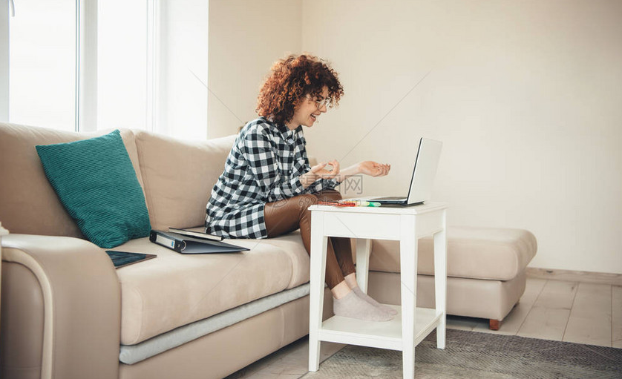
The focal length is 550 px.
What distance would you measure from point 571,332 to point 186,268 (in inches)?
69.9

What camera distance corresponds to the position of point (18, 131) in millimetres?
1712

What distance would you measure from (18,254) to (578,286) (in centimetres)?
333

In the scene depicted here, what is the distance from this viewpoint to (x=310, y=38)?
4.45 m

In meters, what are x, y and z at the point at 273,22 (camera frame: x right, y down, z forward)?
(-0.27, -1.21, 3.96)

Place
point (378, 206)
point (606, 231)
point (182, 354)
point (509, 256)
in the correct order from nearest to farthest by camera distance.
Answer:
point (182, 354), point (378, 206), point (509, 256), point (606, 231)

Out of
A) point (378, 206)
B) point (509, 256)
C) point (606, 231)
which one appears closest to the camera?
point (378, 206)

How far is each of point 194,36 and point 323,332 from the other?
206 centimetres

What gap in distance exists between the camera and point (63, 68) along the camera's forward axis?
262 cm

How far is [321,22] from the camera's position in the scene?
14.5 feet

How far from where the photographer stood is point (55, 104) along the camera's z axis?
102 inches

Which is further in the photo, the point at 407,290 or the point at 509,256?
the point at 509,256

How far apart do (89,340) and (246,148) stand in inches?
43.5

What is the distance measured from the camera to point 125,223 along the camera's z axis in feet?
6.10

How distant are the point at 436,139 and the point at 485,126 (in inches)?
13.5

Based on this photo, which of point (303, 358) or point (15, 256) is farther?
point (303, 358)

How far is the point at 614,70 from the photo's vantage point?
3541mm

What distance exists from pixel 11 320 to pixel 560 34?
12.0 ft

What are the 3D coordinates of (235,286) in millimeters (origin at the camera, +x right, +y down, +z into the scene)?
(-232, 299, 1680)

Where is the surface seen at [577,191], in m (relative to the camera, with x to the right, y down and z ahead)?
(1.77, 0.01, 3.64)

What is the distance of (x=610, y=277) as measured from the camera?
11.7 feet

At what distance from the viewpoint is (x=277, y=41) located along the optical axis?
13.3ft

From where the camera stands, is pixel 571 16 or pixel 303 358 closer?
pixel 303 358
